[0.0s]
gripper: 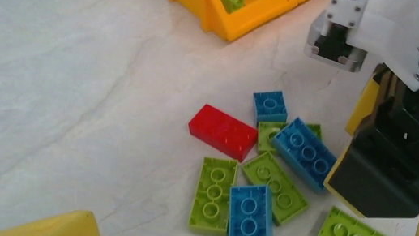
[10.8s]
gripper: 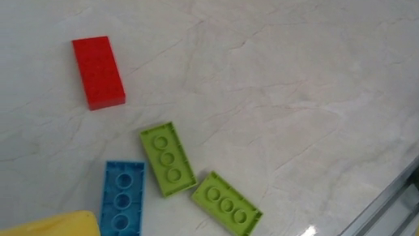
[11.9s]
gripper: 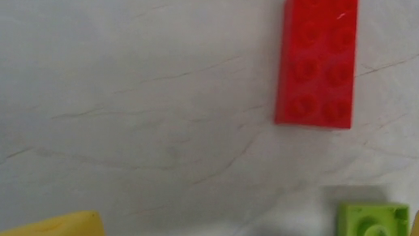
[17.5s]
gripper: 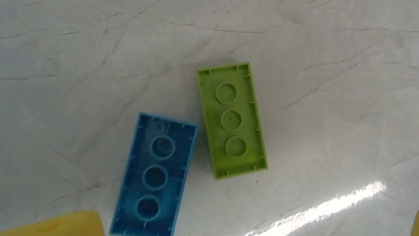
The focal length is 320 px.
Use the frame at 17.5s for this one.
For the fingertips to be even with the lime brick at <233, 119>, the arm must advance 10 centimetres.
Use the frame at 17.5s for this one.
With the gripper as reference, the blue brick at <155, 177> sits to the left.
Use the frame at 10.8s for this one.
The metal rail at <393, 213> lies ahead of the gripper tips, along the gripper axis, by 21 centimetres.
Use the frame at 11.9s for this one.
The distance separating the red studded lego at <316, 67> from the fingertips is 8 centimetres.
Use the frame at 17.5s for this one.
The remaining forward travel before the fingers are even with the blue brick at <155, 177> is 7 centimetres.
